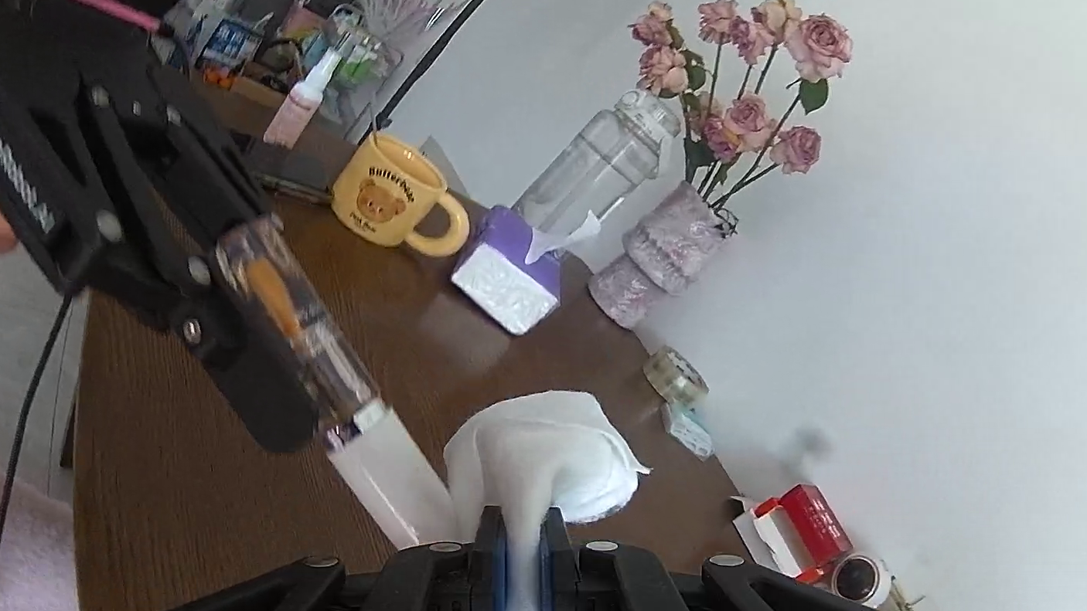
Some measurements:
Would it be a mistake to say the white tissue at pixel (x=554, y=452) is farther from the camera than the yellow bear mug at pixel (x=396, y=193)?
yes
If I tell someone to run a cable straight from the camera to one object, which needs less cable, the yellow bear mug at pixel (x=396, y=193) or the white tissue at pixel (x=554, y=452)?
the white tissue
